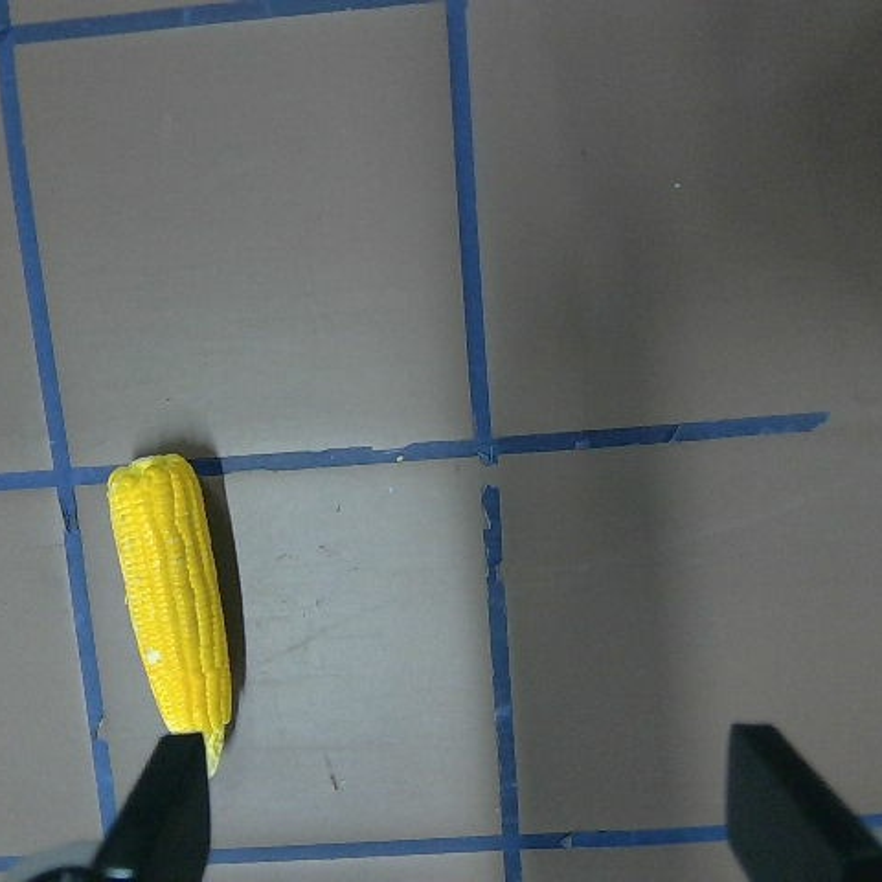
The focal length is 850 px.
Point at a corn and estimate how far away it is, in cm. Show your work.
Location: (155, 495)
Edge pixels: (133, 624), (220, 608)
Size in pixels = √((220 − 133)² + (624 − 608)²) = 88 px
Actual size ≈ 4.6 cm
Depth = focal length × actual size ÷ size in pixels = 850 × 4.6 ÷ 88 = 44.4 cm
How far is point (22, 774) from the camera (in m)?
0.523
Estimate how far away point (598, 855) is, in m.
0.513
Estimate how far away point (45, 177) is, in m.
0.467
